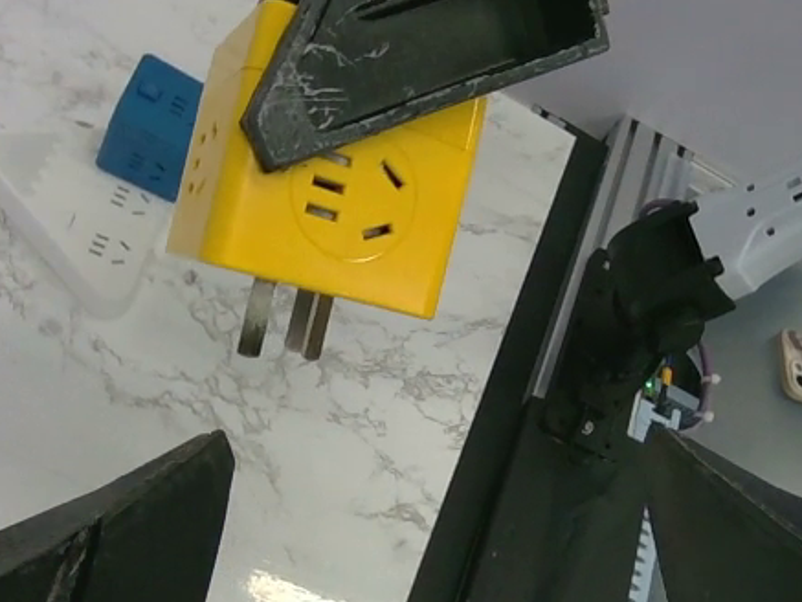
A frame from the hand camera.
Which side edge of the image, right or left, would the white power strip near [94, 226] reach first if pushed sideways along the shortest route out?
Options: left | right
left
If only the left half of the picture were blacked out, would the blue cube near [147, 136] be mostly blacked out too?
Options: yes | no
yes
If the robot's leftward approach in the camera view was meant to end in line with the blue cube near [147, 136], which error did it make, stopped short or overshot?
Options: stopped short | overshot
stopped short
